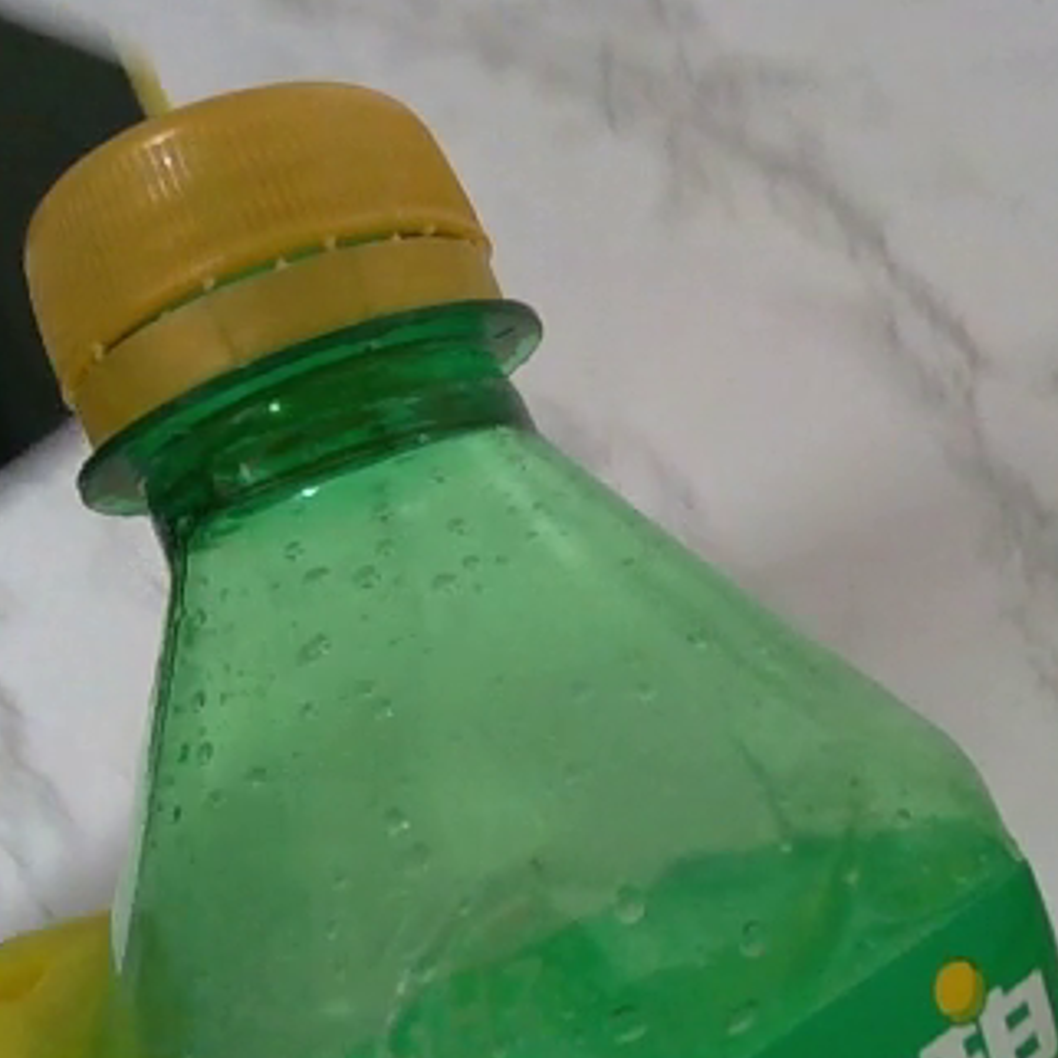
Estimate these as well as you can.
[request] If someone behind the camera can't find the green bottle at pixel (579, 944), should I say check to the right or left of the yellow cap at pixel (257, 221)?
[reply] right
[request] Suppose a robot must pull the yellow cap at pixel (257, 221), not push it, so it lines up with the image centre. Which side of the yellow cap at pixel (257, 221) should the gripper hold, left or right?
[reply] right
